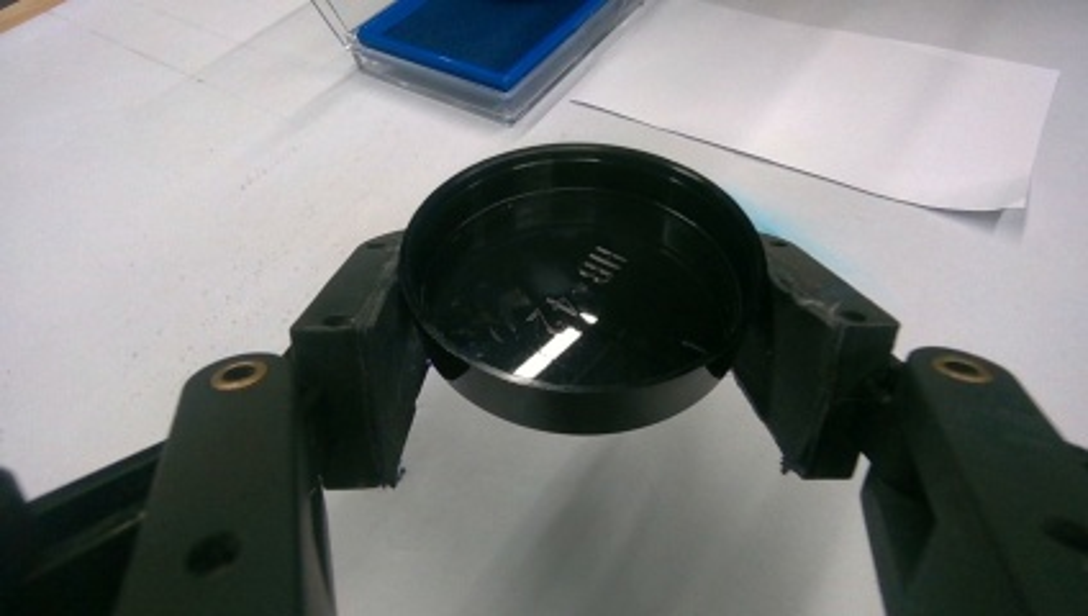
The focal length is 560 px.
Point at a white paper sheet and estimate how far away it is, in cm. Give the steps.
Position in the image: (909, 121)
Edge pixels: (597, 62), (1036, 147)
Apparent size = sqrt((1036 - 597)^2 + (147 - 62)^2) = 447 px
Physical size: about 15.4 cm
Distance from the camera = focal length * physical size / apparent size = 560 * 15.4 / 447 = 19.3 cm
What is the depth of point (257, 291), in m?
0.178
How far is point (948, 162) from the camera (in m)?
0.178
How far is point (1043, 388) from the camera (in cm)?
13.5
